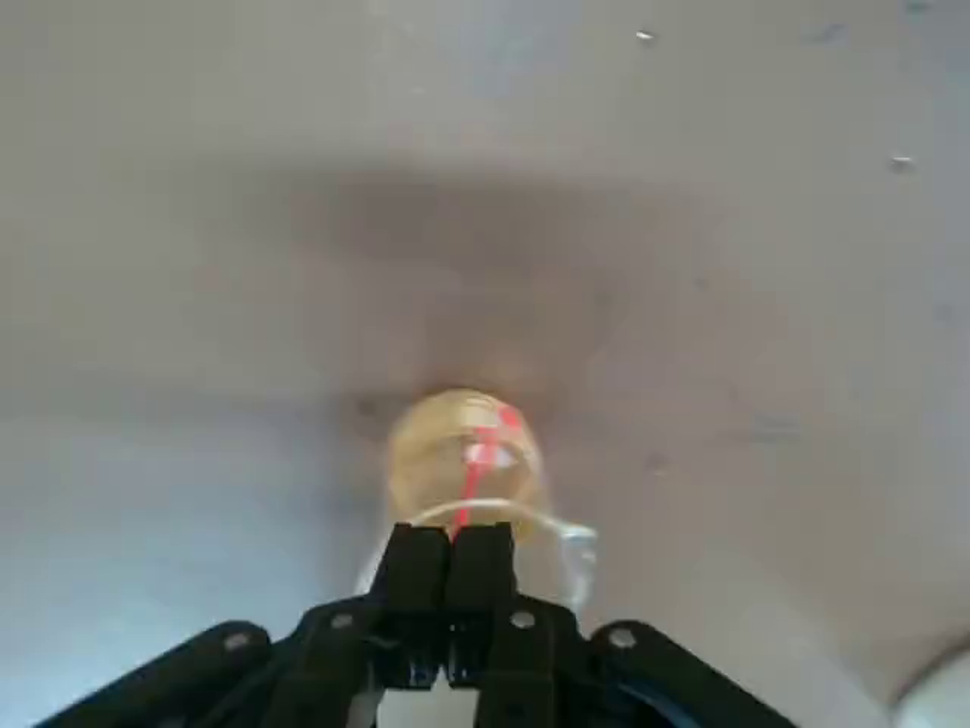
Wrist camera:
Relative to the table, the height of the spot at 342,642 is 7in.
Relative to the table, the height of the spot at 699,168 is 0in.
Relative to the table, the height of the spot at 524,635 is 7in.
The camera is 10in above the table.
